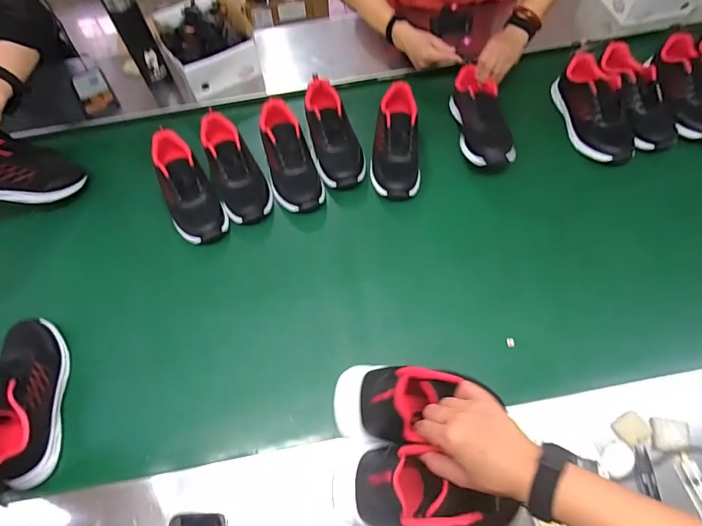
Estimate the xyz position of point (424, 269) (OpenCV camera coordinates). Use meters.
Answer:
(0.131, 0.011, 0.786)

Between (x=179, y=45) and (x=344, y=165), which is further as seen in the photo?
(x=179, y=45)

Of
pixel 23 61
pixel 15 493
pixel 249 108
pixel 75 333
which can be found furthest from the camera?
pixel 249 108

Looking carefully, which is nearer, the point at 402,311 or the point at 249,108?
the point at 402,311

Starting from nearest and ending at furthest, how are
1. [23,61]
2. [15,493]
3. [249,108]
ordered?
[15,493] < [23,61] < [249,108]

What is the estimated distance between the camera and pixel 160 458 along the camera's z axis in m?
0.679

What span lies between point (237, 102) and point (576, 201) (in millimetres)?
820

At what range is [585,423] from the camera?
2.168 feet

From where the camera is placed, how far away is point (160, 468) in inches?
26.49

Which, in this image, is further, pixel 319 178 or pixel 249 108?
pixel 249 108

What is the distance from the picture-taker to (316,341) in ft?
2.486

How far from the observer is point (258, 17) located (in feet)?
5.597

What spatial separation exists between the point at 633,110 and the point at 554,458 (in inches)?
31.33

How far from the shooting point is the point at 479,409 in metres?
0.429

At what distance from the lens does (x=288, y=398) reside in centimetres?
71.8

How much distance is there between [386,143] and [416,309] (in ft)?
1.133

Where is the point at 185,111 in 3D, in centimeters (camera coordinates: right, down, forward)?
(-42.7, -38.9, 112.0)

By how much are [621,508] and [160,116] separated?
1.177m

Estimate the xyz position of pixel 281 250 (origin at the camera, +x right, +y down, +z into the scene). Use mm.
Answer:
(-138, -24, 863)

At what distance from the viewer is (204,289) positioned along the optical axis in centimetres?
83.4

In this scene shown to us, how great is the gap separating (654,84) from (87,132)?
1292mm

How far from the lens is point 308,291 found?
815 mm

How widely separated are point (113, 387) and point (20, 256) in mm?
437
